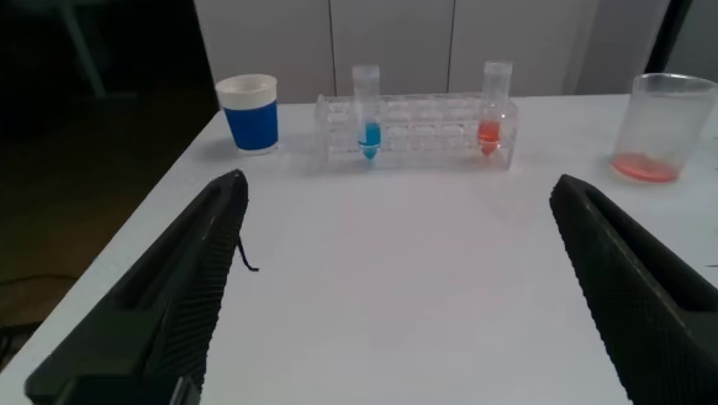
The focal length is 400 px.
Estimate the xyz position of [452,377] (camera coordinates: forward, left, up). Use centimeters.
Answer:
(26.9, -6.3, -11.8)

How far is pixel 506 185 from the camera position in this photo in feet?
1.494

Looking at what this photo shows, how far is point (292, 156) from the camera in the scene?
21.19 inches

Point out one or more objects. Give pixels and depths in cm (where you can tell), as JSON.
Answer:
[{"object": "red-pigment test tube", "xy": [495, 106], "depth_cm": 47.0}, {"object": "blue-pigment test tube", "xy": [368, 112], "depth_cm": 46.5}, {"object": "beaker", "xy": [665, 126]}]

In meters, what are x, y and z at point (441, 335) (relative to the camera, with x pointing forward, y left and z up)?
(0.296, -0.061, -0.098)

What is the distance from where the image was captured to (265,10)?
1.184 m

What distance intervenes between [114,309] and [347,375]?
8.93 inches

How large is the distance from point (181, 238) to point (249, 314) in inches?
9.82

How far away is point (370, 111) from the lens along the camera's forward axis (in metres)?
0.465

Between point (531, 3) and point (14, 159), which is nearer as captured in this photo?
point (531, 3)

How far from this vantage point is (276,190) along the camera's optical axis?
1.535ft

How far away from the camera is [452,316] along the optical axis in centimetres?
30.9

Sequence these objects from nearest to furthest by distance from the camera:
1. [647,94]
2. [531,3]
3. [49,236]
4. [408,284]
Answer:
1. [408,284]
2. [647,94]
3. [531,3]
4. [49,236]

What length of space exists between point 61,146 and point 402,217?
2.805m

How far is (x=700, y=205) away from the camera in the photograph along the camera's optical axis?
41.1cm

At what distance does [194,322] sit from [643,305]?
0.297 feet

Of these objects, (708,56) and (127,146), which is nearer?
(708,56)

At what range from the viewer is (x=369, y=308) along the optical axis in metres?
0.320
